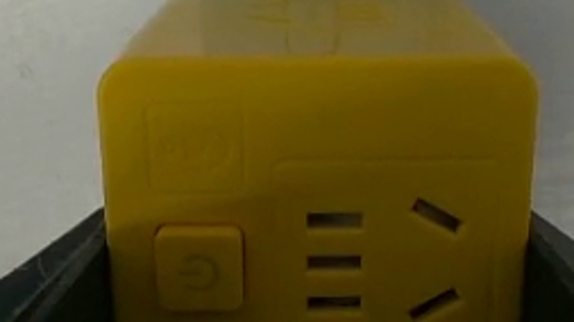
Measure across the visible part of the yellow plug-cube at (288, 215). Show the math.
Physical span ≈ 5.7 cm
Endpoints: (107, 215), (527, 215)
Apparent span = 527 - 107 = 420 px
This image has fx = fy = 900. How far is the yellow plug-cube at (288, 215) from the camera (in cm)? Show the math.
Depth = focal length * physical span / apparent span = 900 * 5.7 / 420 = 12.2 cm
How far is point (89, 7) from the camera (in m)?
0.22
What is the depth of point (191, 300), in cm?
12.3
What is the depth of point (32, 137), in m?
0.24
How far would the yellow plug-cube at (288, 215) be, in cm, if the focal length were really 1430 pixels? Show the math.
Depth = focal length * physical span / apparent span = 1430 * 5.7 / 420 = 19.4 cm
